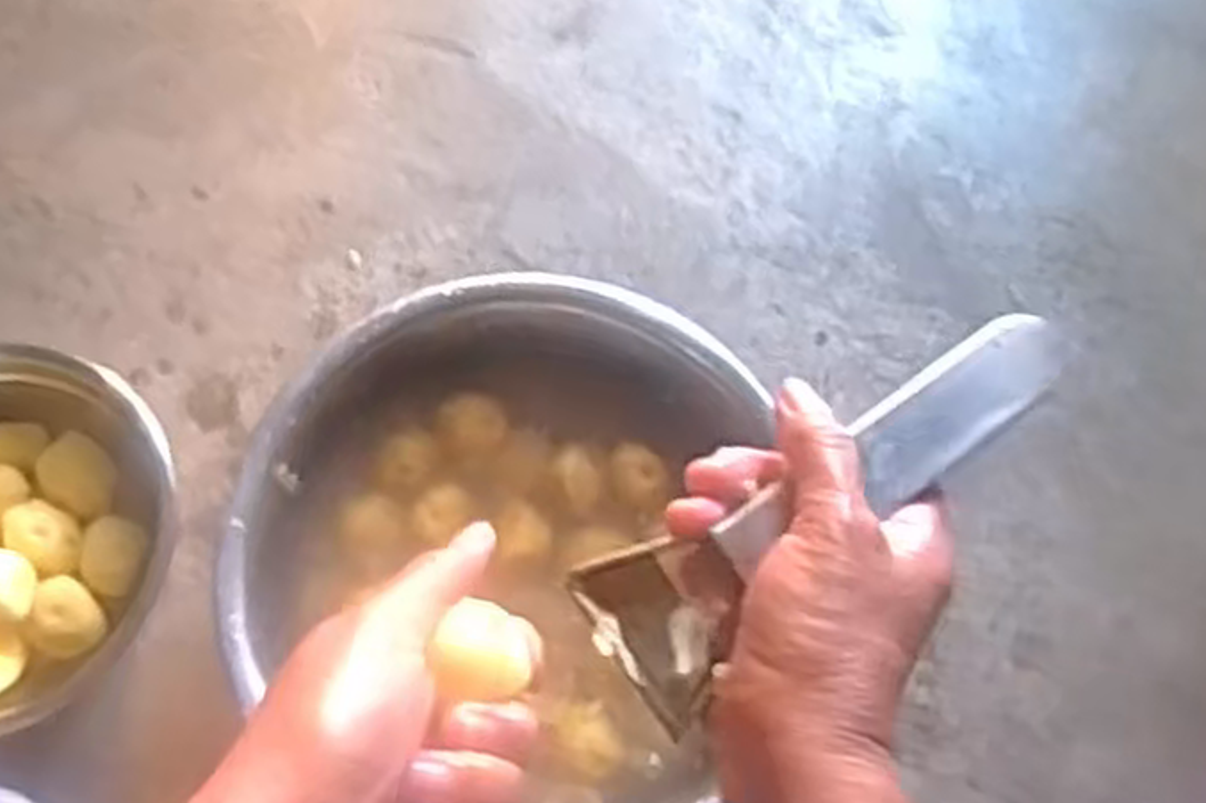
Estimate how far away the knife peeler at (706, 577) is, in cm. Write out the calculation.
Opposite edges: (635, 692), (1035, 314)
True span ≈ 18.0 cm
Span in pixels = √((1035 − 635)² + (692 − 314)²) = 550 px
Focal length ≈ 1360 px
Distance from the camera = focal length × true span ÷ span in pixels = 1360 × 18.0 ÷ 550 = 44.5 cm
